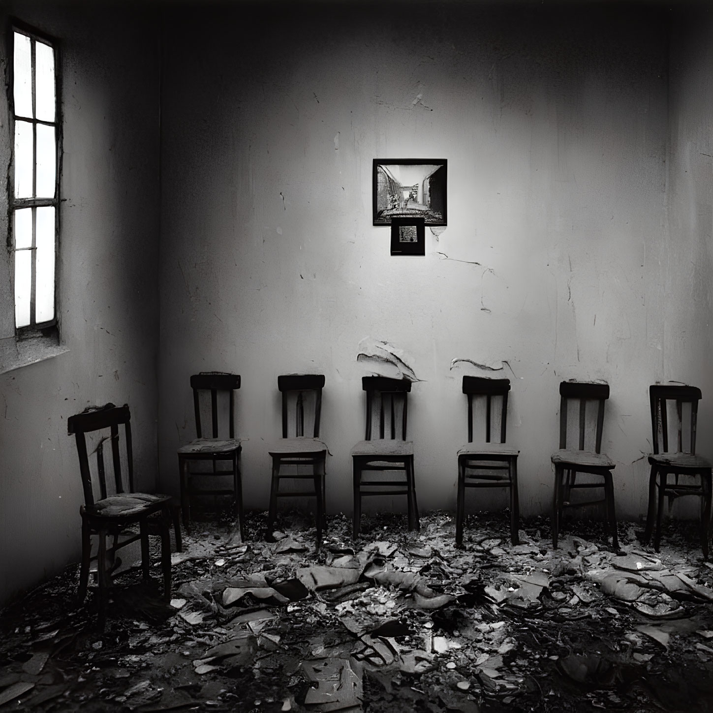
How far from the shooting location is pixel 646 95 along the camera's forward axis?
15.3 ft

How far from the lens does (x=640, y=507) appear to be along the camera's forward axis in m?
4.80

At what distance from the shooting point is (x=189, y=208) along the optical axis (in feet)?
16.2

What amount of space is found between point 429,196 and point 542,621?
262 cm

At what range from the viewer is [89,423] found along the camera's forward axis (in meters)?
3.58

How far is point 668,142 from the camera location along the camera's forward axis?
4668 millimetres

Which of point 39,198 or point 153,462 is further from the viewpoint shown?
point 153,462

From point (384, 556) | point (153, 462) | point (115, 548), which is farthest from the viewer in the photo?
point (153, 462)

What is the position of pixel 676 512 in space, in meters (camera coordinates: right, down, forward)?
(2.01, 0.98, 4.75)

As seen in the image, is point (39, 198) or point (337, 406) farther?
point (337, 406)

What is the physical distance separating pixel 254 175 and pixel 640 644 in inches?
136

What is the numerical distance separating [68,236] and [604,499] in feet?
11.4

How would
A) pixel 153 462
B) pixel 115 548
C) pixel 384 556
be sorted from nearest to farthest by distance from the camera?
1. pixel 115 548
2. pixel 384 556
3. pixel 153 462

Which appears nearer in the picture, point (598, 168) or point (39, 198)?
point (39, 198)

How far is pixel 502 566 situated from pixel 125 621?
6.41 feet

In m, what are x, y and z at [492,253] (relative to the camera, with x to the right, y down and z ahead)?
(0.87, -0.65, 4.82)

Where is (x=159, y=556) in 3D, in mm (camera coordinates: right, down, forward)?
(-1096, 1115, 4215)

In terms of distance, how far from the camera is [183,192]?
194 inches

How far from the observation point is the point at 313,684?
296 centimetres

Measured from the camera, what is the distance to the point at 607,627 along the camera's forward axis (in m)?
3.42

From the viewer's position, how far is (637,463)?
4.82 metres

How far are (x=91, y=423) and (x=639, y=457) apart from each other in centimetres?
331

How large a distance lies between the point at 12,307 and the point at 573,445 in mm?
3367
